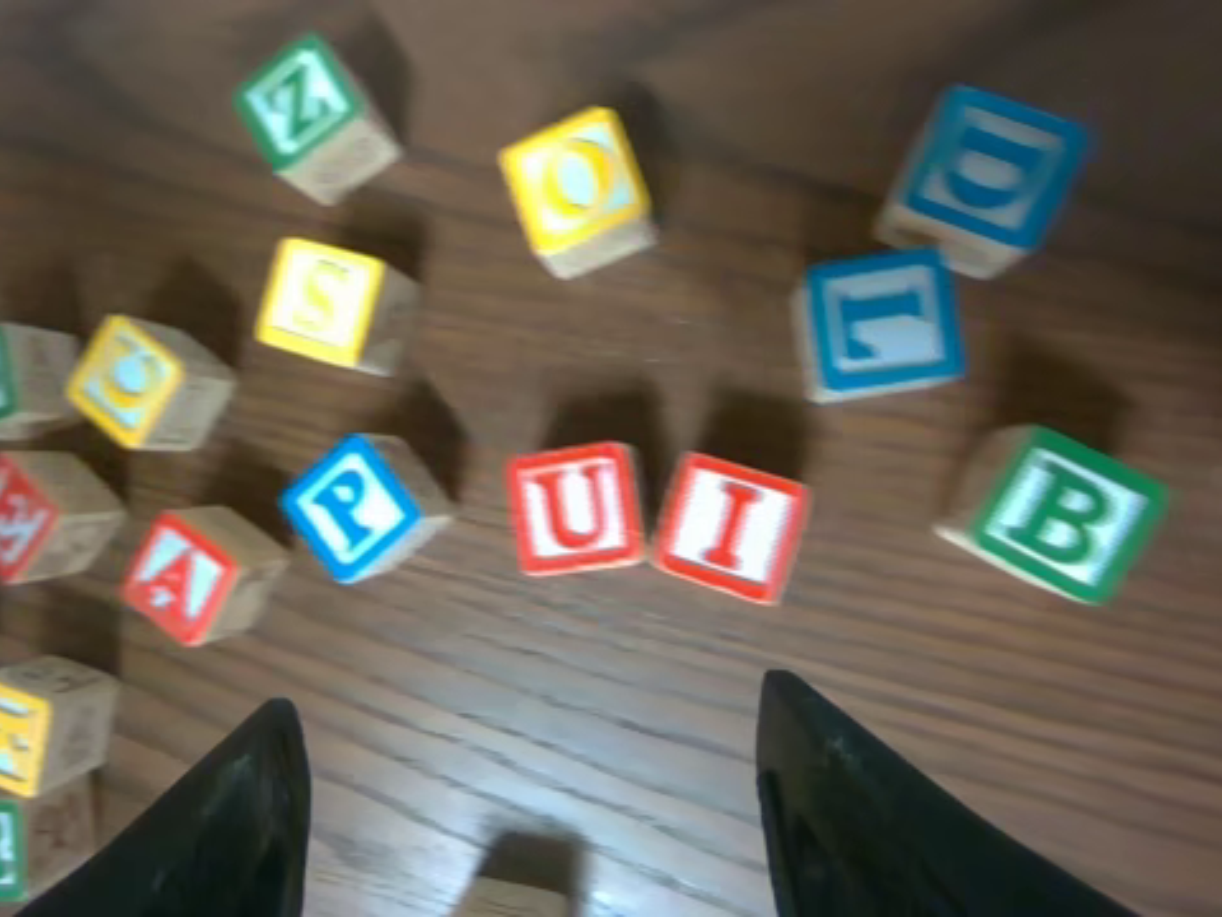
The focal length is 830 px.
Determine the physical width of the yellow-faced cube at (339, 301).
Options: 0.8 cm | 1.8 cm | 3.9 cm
3.9 cm
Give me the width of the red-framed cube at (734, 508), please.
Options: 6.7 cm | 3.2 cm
3.2 cm
